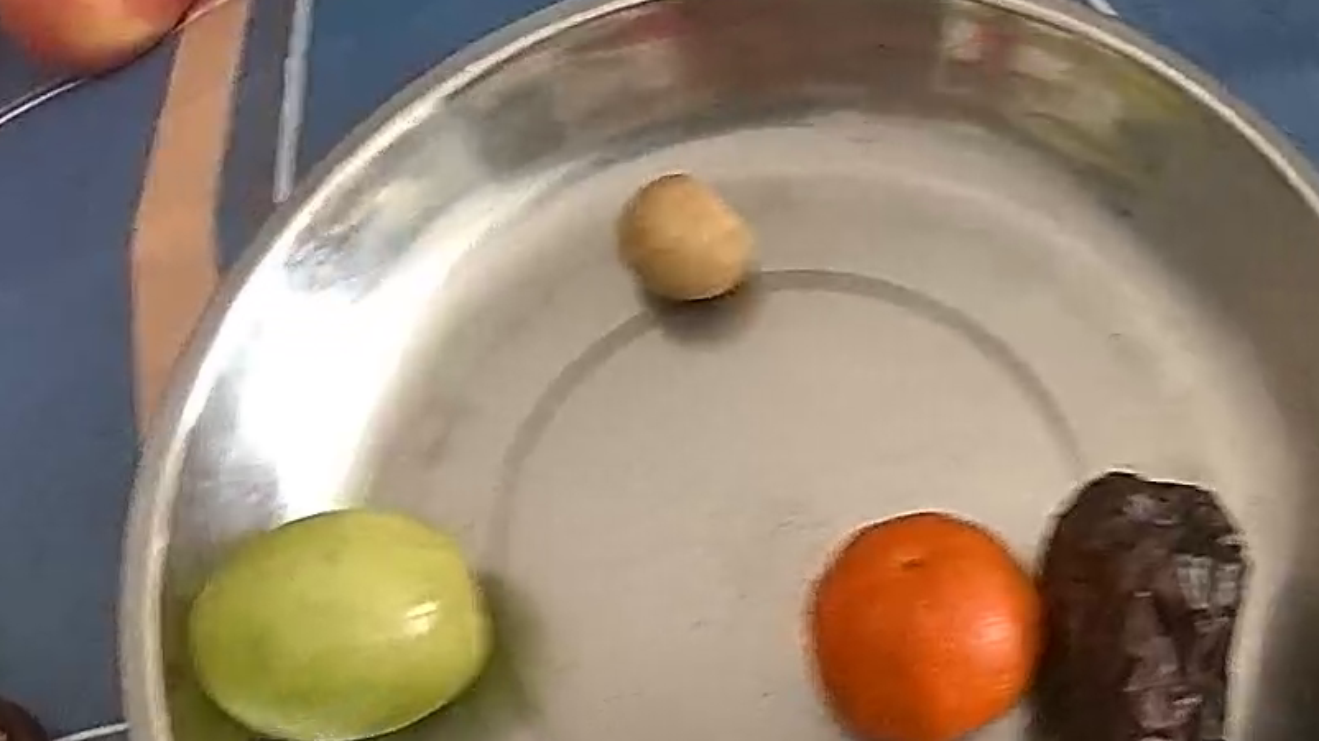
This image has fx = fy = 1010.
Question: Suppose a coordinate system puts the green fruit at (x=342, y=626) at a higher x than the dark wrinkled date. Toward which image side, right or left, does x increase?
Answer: left

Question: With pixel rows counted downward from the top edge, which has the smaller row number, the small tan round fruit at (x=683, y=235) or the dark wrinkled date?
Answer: the small tan round fruit

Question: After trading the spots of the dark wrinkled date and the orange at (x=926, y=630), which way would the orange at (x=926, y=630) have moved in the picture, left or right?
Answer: right

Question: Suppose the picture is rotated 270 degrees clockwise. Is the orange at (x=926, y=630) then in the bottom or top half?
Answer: top

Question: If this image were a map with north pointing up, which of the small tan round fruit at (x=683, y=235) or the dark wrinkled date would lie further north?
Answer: the small tan round fruit

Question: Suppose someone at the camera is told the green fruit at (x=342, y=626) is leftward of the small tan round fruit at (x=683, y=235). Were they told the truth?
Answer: yes

